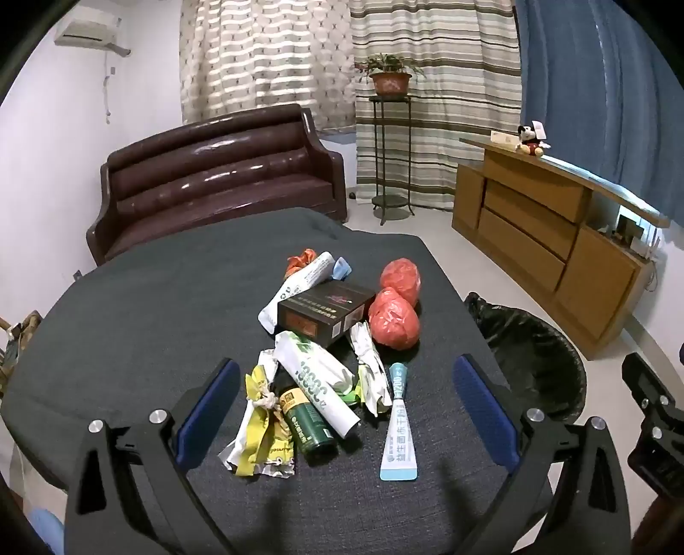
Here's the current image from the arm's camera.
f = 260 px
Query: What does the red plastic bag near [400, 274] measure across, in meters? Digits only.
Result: 0.035
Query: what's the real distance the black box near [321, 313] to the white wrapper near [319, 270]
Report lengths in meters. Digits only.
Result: 0.064
